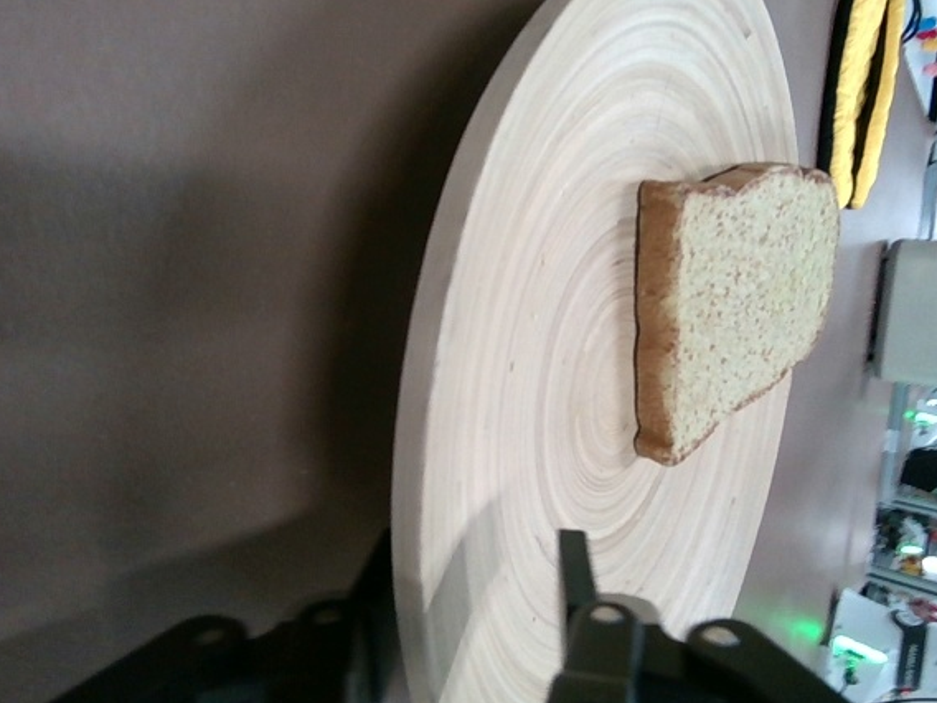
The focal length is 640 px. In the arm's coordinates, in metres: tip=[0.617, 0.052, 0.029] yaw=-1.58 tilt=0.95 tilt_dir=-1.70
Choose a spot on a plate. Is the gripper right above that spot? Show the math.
Plate: pixel (553, 276)
Where the gripper would land: (476, 587)
Offset right in the image ≈ 0.051 m
Offset up in the image ≈ 0.076 m
Image right, in the arm's axes = (cos(yaw), sin(yaw)) = (cos(-1.58), sin(-1.58)) = (-0.009, -1.000)
Image up, in the arm's axes = (-sin(yaw), cos(yaw)) = (1.000, -0.009)
Move = offset right × image right + offset up × image up = 0.051 × (-0.009, -1.000) + 0.076 × (1.000, -0.009) = (0.076, -0.052) m
Goal = tip + move = (0.617, 0.052) + (0.076, -0.052) = (0.693, 0.000) m
Length of the move = √(0.076² + (-0.052)²) = 0.092 m
Lined up (within 0.02 m)? 0.092 ≥ 0.02, so no
